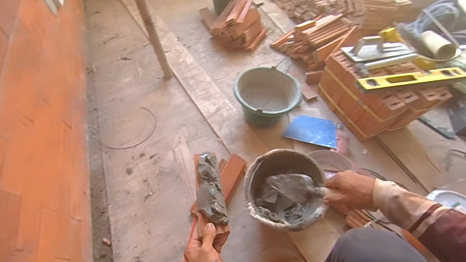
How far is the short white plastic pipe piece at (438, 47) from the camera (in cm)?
111.7
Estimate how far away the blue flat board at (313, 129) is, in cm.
96.7
